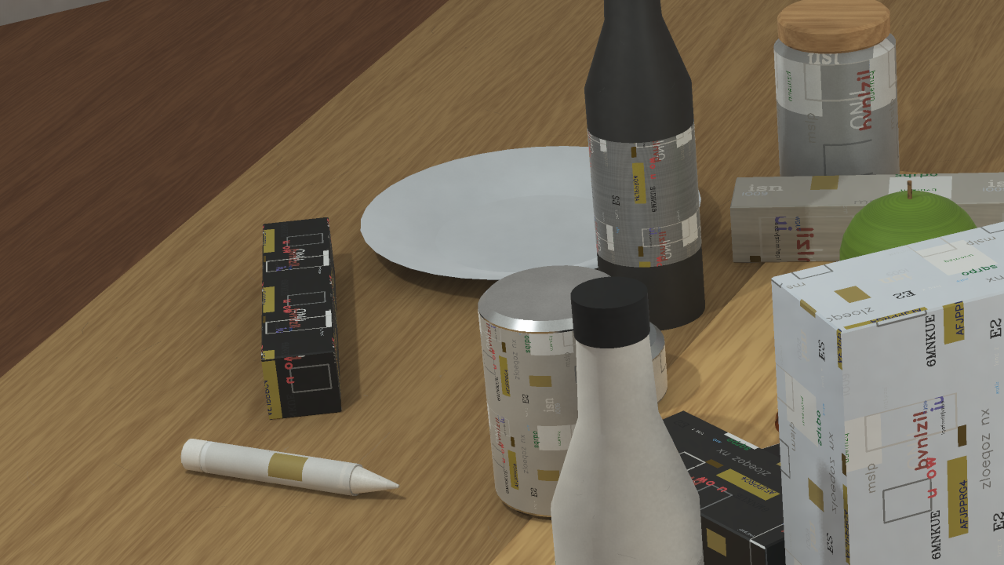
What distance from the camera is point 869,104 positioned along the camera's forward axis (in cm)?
170.1

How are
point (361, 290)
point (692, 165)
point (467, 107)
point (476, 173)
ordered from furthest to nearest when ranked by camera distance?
point (467, 107), point (476, 173), point (361, 290), point (692, 165)

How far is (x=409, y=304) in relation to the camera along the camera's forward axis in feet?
5.490

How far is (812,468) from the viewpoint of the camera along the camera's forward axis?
111.8cm

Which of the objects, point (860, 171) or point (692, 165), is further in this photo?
point (860, 171)

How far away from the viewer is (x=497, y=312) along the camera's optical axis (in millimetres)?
1385

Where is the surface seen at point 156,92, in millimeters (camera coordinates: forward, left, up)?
(3989, 486, 266)

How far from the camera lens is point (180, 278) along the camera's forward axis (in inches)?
68.45

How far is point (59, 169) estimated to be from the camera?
147.42 inches

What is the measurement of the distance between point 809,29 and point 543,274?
1.128ft

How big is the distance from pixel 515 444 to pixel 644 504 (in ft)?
0.965

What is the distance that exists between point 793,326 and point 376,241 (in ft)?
2.114

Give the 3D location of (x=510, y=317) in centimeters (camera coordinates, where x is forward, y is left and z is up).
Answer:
(137.9, -0.4, -1.7)

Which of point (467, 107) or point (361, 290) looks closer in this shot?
point (361, 290)

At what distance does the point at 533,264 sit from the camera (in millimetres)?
1702

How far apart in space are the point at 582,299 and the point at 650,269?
499 millimetres

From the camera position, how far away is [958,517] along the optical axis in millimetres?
1114
